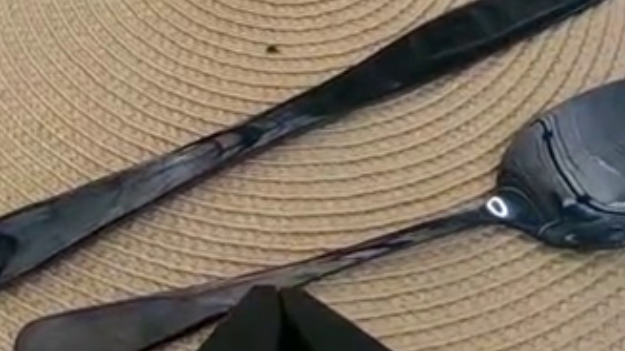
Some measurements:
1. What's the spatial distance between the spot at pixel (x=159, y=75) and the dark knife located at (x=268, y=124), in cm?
That's roughly 3.7 cm.
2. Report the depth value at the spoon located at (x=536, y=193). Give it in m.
Close to 0.174 m.
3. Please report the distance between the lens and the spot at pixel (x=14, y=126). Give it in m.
0.171 m.
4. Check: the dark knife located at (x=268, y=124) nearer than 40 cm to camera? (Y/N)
Y
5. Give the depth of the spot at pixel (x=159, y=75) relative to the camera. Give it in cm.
It's about 18.4 cm away.
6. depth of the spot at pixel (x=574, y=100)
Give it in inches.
Close to 7.2 in.
